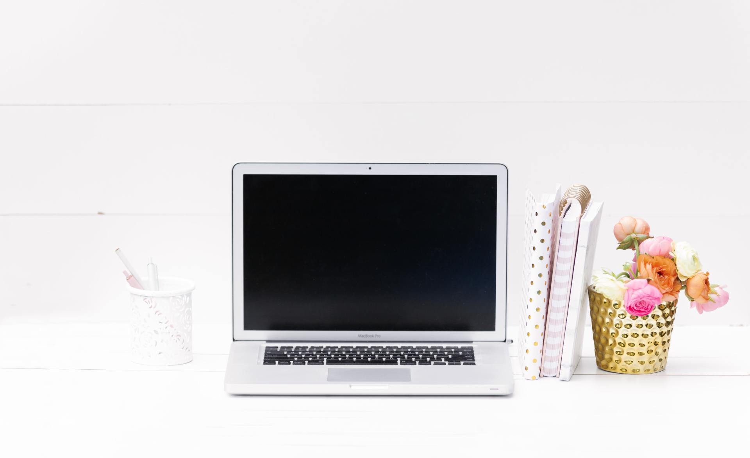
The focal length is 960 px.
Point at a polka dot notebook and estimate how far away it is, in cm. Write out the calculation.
Pixel: (536, 278)
Edge pixels: (527, 378), (545, 194)
Span in the image = sqrt((545 - 527)^2 + (378 - 194)^2) = 185 px
Real span: about 23.8 cm
Distance from the camera = focal length * real span / span in the image = 960 * 23.8 / 185 = 123.5 cm
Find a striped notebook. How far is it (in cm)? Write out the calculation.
Pixel: (562, 276)
Edge pixels: (547, 375), (576, 185)
Span in the image = sqrt((576 - 547)^2 + (375 - 185)^2) = 192 px
Real span: about 24.7 cm
Distance from the camera = focal length * real span / span in the image = 960 * 24.7 / 192 = 123.5 cm
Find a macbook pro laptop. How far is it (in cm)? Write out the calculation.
Pixel: (368, 278)
Edge pixels: (233, 281), (506, 278)
Span in the image = sqrt((506 - 233)^2 + (281 - 278)^2) = 273 px
Real span: about 37.2 cm
Distance from the camera = focal length * real span / span in the image = 960 * 37.2 / 273 = 130.8 cm
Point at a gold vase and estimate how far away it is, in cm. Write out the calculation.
Pixel: (630, 335)
Edge pixels: (591, 320), (668, 351)
Span in the image = sqrt((668 - 591)^2 + (351 - 320)^2) = 83 px
Real span: about 10.9 cm
Distance from the camera = focal length * real span / span in the image = 960 * 10.9 / 83 = 126.1 cm
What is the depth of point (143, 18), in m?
1.449
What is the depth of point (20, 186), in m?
1.487
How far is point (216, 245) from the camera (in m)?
1.502
